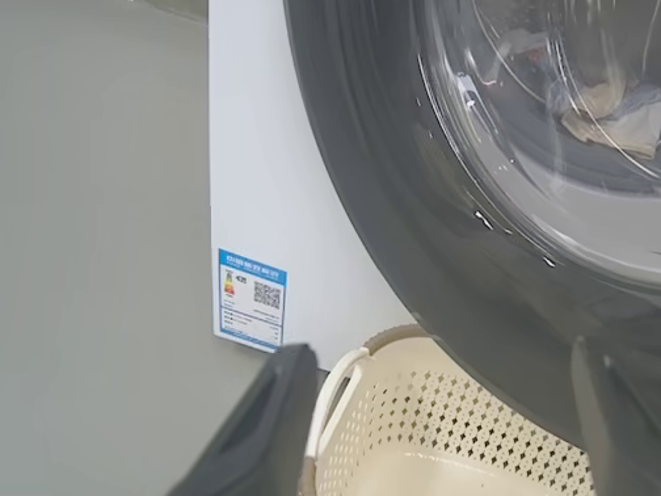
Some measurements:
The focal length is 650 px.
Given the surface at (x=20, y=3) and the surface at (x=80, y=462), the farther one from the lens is the surface at (x=20, y=3).
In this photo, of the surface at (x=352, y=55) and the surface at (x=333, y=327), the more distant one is the surface at (x=333, y=327).
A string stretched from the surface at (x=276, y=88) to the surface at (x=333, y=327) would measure 23.4 cm.
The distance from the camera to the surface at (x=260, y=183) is 54.4 cm.
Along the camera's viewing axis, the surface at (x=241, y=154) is 53.4 cm out.
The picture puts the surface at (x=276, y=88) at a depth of 48.7 cm.
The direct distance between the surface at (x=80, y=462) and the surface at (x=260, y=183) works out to 27.9 cm.
